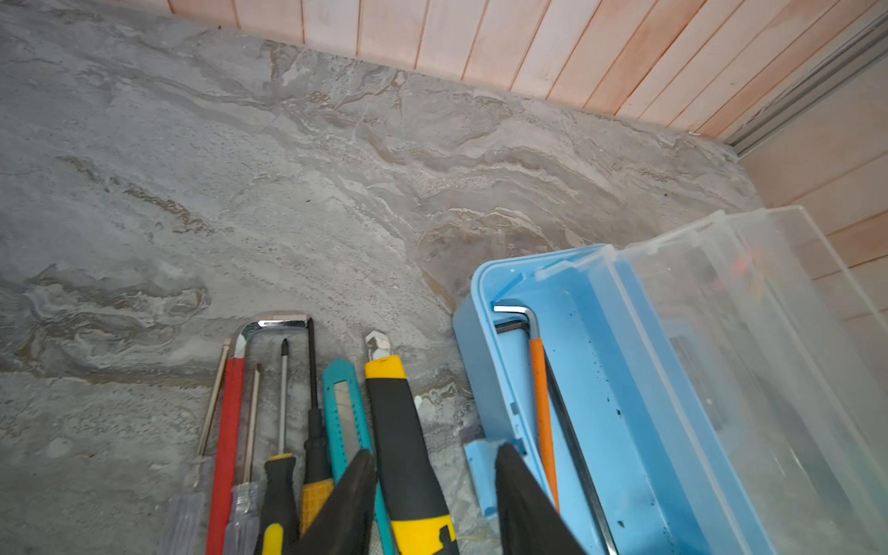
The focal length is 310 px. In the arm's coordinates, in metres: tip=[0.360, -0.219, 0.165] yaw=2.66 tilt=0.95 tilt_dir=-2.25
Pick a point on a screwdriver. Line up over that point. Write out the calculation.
Screwdriver: at (279, 521)
Where the gripper would land: (374, 458)
Error right in the image ~ -0.055 m
Error up in the image ~ -0.031 m
Image right, in the arm's axes = (cos(yaw), sin(yaw)) = (cos(2.66), sin(2.66)) = (-0.886, 0.463)
Image up, in the arm's axes = (-sin(yaw), cos(yaw)) = (-0.463, -0.886)
Move = error right * image right + error up * image up = -0.055 * (-0.886, 0.463) + (-0.031) * (-0.463, -0.886) = (0.063, 0.002) m
Target = tip + move = (0.360, -0.219) + (0.063, 0.002) = (0.423, -0.217) m
Distance to move = sqrt(0.063**2 + 0.002**2) = 0.063 m
Already lined up (within 0.02 m)? 0.063 >= 0.02, so no
